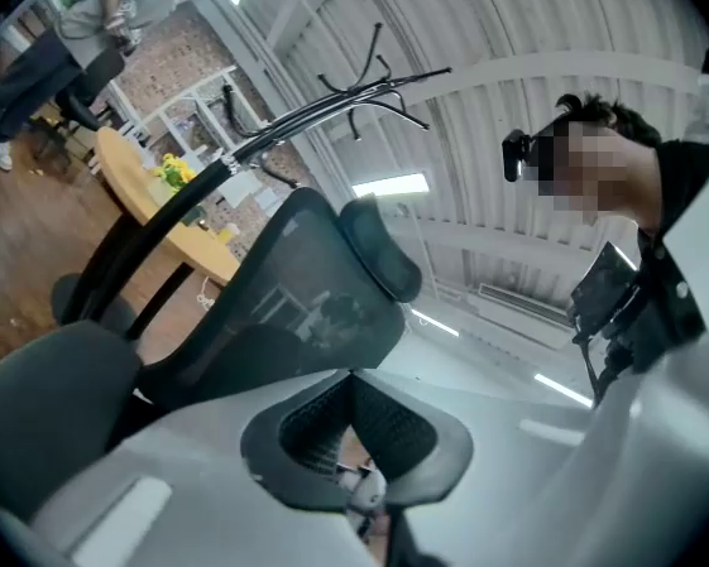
(1) Compare the depth of the surface at [305, 239] and the surface at [507, 219]; which is closer to the camera?
Solution: the surface at [305, 239]
(2) Depth to the surface at [488, 142], please. Give it in cm. No need to be exact. Write numbers in words.
Solution: one hundred twenty-four centimetres
(3) Find the depth of the surface at [271, 370]. Give it in cm. No need to be exact. Write numbers in words.
Solution: thirty-two centimetres
(4) In this picture, how far from the camera is the surface at [191, 366]? Give it in cm. No need to be exact. Write numbers in words.
Solution: twenty-three centimetres
(5) which one closer to camera, the surface at [199, 207] or the surface at [315, 313]?
Solution: the surface at [315, 313]
(6) Distance, the surface at [507, 219] to the surface at [315, 313]? Give it in cm. No need to be exact. Write numbers in words.
Solution: two hundred twenty-one centimetres
(7) Tell me how far it is between the surface at [488, 142] and the surface at [271, 370]. Give it in cm. No need to be exact. Write numbers in words.
Solution: two hundred fourteen centimetres
